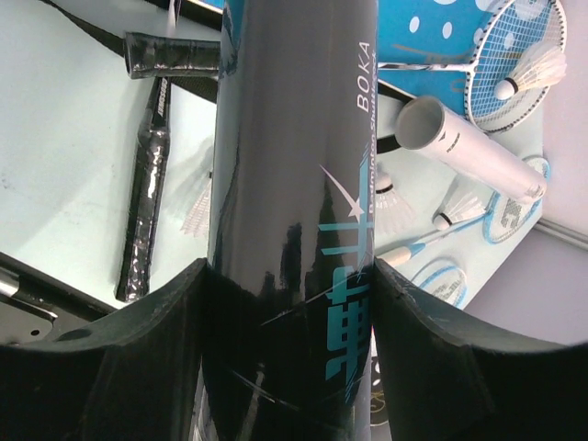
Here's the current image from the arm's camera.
Prompt: Work out how far left or right the black racket handle at (152, 55) is from the claw. Give it in metres.
Response: I'd say 0.096m left.

Prompt: Of the black tube at (287, 367) and the white tube at (429, 129), which do my fingertips lie closer to?
Response: It would be the black tube.

Prompt: Forward distance along the tool axis, fingertips to the black racket handle at (152, 55)? Give it in metres.
Response: About 0.161m, forward only.

